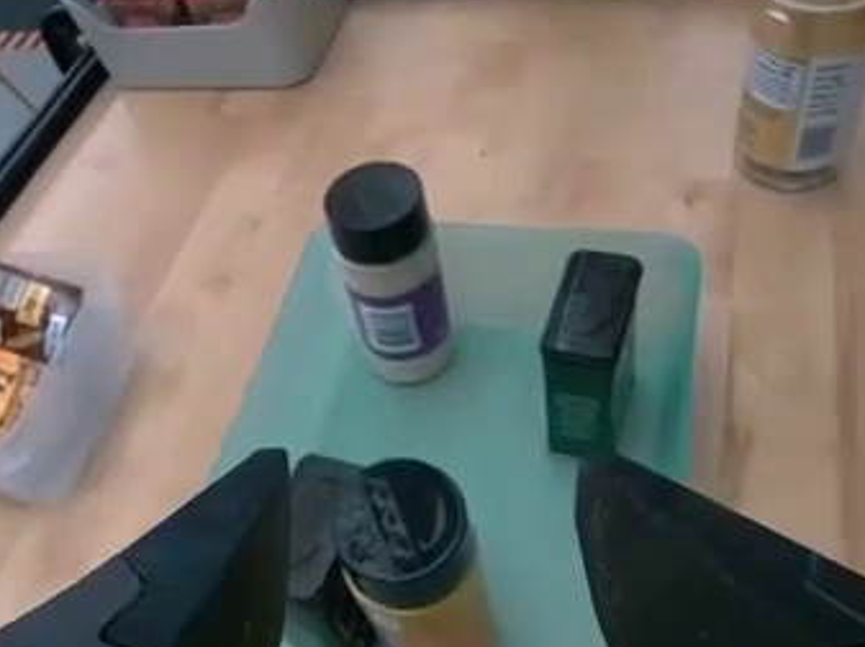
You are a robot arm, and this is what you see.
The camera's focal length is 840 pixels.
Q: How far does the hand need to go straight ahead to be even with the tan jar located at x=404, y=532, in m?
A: 0.132 metres.
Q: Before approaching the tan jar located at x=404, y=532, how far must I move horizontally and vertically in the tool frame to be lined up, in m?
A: 0.006 metres to the right, then 0.089 metres down.
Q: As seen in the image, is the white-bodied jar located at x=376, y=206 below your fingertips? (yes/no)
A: No.
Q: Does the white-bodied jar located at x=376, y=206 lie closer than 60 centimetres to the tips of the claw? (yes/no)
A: Yes.
